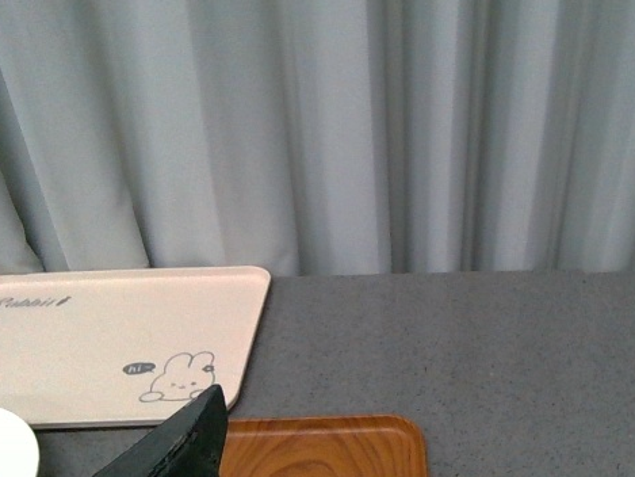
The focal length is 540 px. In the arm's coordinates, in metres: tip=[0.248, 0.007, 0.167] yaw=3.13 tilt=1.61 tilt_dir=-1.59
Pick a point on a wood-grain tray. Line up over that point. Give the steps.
Wood-grain tray: at (314, 461)
Spot straight below the gripper: below the picture
Gap right in the picture ≈ -0.081 m
Gap up in the picture ≈ 0.247 m
Picture right, in the arm's axes = (cos(yaw), sin(yaw)) = (cos(3.13), sin(3.13)) = (-1.000, 0.012)
Picture up, in the arm's axes = (-sin(yaw), cos(yaw)) = (-0.012, -1.000)
Move = gap right × picture right + gap up × picture up = -0.081 × (-1.000, 0.012) + 0.247 × (-0.012, -1.000) = (0.078, -0.248) m
Target = tip + move = (0.248, 0.007) + (0.078, -0.248) = (0.326, -0.241) m
Length of the move = √(0.078² + (-0.248)²) = 0.260 m
Lined up to begin with (within 0.02 m)? 0.260 ≥ 0.02, so no
